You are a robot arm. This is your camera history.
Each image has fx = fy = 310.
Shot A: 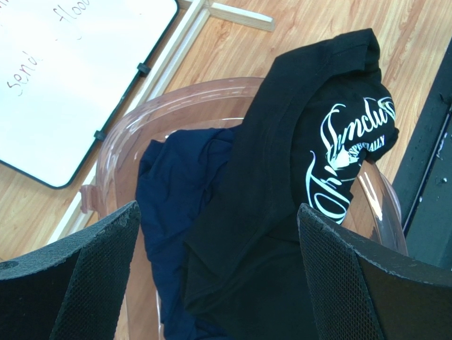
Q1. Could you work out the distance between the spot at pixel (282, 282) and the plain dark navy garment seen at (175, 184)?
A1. about 8.4 in

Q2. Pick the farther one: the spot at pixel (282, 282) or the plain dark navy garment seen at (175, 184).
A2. the plain dark navy garment seen at (175, 184)

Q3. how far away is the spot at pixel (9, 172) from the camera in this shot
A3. about 22.7 in

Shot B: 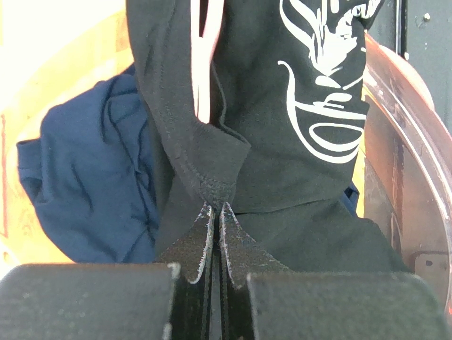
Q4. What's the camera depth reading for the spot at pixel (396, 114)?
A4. about 8.9 in

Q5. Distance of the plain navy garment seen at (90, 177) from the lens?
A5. about 11.8 in

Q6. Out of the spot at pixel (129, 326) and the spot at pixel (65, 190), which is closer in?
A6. the spot at pixel (129, 326)

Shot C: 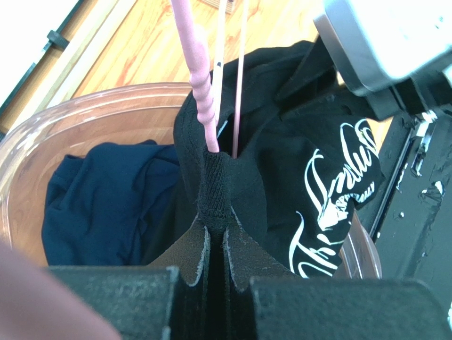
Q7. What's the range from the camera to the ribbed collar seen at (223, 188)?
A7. about 4.8 in

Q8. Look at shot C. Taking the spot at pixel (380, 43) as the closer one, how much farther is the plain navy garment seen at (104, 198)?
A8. about 9.0 in

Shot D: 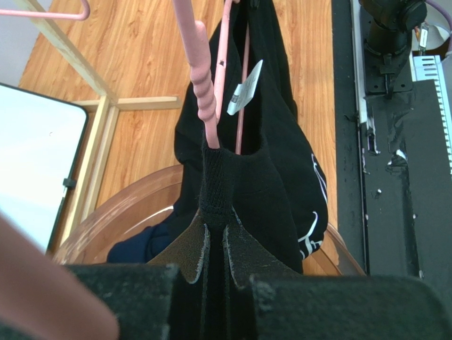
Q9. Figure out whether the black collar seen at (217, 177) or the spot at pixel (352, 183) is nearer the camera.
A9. the black collar seen at (217, 177)

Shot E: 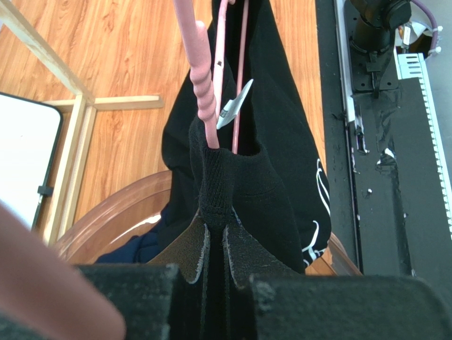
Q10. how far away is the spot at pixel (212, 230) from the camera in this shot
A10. about 4.3 in

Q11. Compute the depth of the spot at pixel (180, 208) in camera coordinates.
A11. about 14.4 in

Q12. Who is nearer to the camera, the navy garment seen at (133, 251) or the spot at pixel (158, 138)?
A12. the navy garment seen at (133, 251)

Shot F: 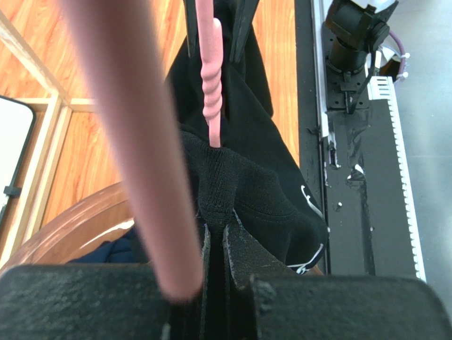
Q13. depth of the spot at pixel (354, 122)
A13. about 20.4 in

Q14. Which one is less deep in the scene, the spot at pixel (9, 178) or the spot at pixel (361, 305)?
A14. the spot at pixel (361, 305)

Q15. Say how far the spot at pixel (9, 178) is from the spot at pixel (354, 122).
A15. about 22.6 in

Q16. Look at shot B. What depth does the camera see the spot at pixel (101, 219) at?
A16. about 12.1 in

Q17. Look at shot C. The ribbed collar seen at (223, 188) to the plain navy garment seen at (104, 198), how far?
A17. about 10.2 in

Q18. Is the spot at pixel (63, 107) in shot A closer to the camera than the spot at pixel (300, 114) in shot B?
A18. no

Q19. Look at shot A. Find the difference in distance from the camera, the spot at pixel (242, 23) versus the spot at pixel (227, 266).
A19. about 10.5 in

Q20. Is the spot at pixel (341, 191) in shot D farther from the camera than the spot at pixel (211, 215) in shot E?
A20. yes

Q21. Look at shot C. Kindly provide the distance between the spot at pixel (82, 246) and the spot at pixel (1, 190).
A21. about 4.0 in

